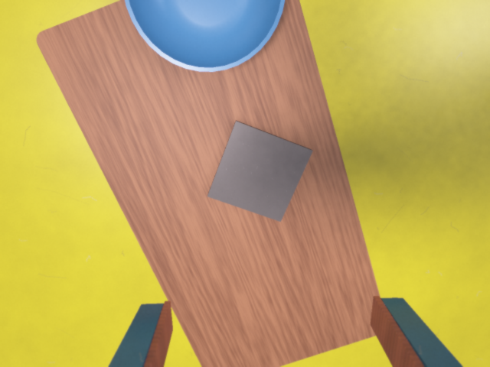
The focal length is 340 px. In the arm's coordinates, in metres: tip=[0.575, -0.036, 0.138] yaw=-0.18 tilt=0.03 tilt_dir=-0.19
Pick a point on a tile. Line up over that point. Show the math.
Tile: at (259, 171)
Going straight down, the gripper lands at: (242, 161)
Error right in the image ≈ 0.015 m
Error up in the image ≈ -0.010 m
Image right, in the arm's axes = (cos(yaw), sin(yaw)) = (cos(-0.18), sin(-0.18)) = (0.984, -0.179)
Image up, in the arm's axes = (-sin(yaw), cos(yaw)) = (0.179, 0.984)
Move = error right × image right + error up × image up = 0.015 × (0.984, -0.179) + (-0.010) × (0.179, 0.984) = (0.013, -0.013) m
Target = tip + move = (0.575, -0.036) + (0.013, -0.013) = (0.588, -0.049) m
Distance to move = √(0.013² + (-0.013)²) = 0.018 m
Already lined up (within 0.02 m)? 0.018 < 0.02, so yes
